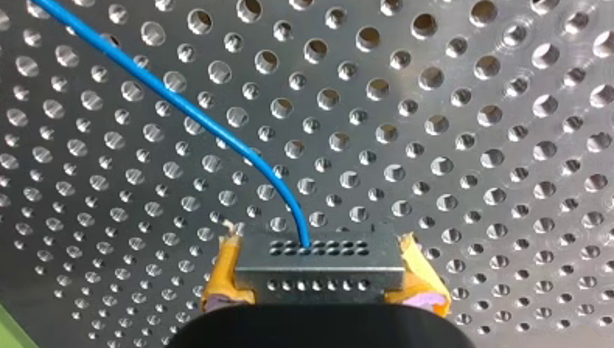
What depth does the camera see the perforated table at (484, 106) at?

~18.4 cm

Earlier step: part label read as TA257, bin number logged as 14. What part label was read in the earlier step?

TA257

Report the point-to-point distance between the point at (350, 227) and the point at (566, 148).

~9.9 cm

Figure out whether the spot at (319, 261) or the point at (249, 339) is nearer the camera.

the point at (249, 339)

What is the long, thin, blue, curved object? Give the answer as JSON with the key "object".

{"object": "cable"}

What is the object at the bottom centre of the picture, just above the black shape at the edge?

It is a grey metal block with rows of holes in it.

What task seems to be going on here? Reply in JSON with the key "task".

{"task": "handling or inserting a blue cable at a metal block with rows of holes"}

Range to the point at (400, 156)?

~20.1 cm

